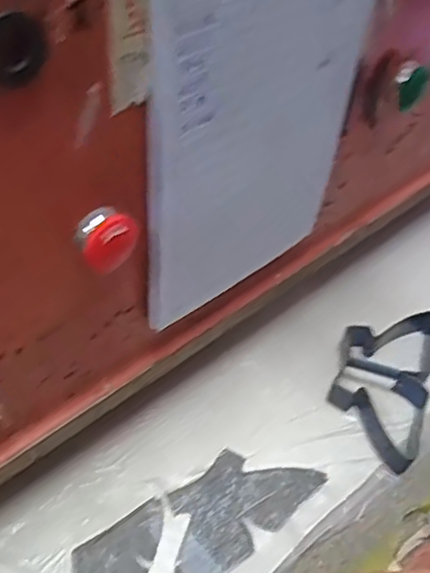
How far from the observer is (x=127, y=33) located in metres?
0.330

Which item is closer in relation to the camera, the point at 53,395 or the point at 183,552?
the point at 53,395

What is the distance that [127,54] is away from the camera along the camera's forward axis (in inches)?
13.21

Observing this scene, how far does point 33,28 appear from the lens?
28.6 centimetres

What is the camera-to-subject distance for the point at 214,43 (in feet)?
1.197

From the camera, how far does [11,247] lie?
361 mm

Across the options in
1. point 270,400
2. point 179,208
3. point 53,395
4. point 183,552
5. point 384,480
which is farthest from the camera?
point 270,400

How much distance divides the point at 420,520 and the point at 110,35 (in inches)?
19.62

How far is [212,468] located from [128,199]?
281 millimetres

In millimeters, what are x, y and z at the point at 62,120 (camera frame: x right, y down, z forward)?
(-79, -84, 330)

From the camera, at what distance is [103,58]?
327 mm

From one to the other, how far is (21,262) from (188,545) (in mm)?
299

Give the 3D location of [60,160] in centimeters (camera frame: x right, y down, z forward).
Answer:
(-8.4, -6.7, 34.5)

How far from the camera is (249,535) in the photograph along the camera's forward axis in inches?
20.79

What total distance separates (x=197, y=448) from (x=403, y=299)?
48.6 centimetres

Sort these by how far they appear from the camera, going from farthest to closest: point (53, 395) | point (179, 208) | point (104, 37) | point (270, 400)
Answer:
point (270, 400) > point (53, 395) > point (179, 208) > point (104, 37)

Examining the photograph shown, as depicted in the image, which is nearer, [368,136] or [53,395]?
[53,395]

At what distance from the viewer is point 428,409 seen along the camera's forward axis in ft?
2.031

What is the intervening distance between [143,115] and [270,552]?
362 mm

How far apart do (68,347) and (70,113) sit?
17.6 cm

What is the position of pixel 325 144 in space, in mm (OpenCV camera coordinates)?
(87, -110, 509)

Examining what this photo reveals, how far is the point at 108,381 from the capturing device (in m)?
0.496

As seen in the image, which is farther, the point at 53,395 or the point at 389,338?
the point at 389,338
